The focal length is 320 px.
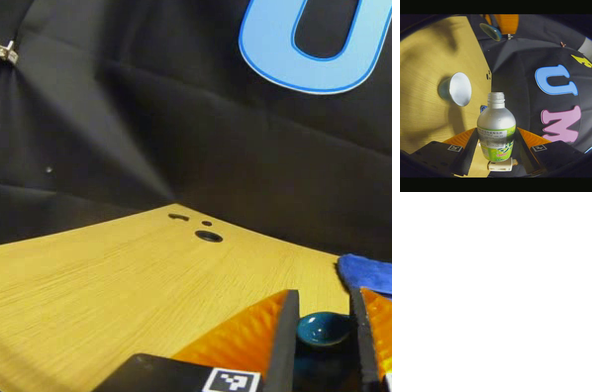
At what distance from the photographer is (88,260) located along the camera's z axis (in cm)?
39.5

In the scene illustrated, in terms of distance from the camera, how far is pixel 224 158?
709 mm

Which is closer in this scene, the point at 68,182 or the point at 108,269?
the point at 108,269

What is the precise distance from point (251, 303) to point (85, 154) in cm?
52.5

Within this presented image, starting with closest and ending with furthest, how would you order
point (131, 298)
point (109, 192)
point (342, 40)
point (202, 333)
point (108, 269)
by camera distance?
1. point (202, 333)
2. point (131, 298)
3. point (108, 269)
4. point (342, 40)
5. point (109, 192)

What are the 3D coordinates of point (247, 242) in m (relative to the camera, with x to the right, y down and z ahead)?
(0.103, 0.109, 0.661)

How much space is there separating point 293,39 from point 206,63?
0.196 meters

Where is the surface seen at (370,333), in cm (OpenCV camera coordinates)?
(5.5, 6.0, 9.4)

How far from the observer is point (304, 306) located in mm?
411

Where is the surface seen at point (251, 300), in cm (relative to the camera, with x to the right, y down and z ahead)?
(6.2, 15.8, 40.7)

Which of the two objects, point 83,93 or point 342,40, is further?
point 83,93

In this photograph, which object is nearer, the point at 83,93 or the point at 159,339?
the point at 159,339

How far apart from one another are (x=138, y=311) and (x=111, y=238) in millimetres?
193

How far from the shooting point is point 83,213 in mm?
747

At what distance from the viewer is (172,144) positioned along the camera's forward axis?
2.427 feet

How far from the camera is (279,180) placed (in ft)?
2.222

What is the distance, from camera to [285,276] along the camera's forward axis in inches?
20.17

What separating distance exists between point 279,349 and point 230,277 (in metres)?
0.383

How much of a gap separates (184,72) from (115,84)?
17.5 cm

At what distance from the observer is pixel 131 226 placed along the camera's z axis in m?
0.582

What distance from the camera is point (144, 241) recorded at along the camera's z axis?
529 mm

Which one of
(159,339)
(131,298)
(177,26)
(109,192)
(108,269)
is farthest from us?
(109,192)

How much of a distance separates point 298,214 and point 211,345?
2.053 ft
